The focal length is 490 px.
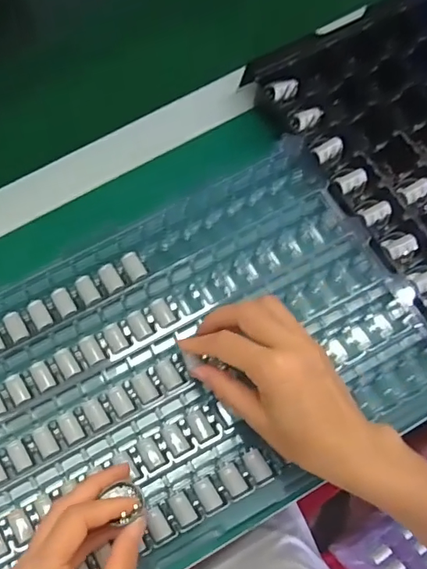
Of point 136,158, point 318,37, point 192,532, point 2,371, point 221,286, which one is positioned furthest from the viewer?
point 318,37

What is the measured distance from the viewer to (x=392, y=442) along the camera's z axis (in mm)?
298

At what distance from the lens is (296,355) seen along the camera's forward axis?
292mm

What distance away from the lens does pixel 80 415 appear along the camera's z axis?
1.045 ft

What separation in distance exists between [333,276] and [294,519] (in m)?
0.351

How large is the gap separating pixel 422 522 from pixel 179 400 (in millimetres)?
167

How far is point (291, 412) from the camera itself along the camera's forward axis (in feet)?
0.935

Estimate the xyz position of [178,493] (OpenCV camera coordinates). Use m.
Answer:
(-0.022, 0.140, 0.303)

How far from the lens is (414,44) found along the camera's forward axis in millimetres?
511

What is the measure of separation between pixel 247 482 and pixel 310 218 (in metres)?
0.213

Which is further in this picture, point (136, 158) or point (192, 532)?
point (136, 158)

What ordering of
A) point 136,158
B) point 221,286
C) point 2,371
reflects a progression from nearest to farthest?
1. point 2,371
2. point 221,286
3. point 136,158

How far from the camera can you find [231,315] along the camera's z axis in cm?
32.7

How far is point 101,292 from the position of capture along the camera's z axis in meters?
0.365

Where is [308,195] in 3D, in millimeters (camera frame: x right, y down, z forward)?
(69, -61, 427)

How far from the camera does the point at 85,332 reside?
1.157 feet

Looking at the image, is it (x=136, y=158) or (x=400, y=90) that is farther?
(x=400, y=90)

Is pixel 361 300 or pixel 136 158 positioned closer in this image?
pixel 361 300

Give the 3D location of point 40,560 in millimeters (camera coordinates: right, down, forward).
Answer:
(-87, 139, 211)

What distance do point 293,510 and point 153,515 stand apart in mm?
365

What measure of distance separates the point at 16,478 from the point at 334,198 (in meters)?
0.319

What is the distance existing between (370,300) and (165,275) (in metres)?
0.155

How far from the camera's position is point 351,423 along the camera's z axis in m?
0.298
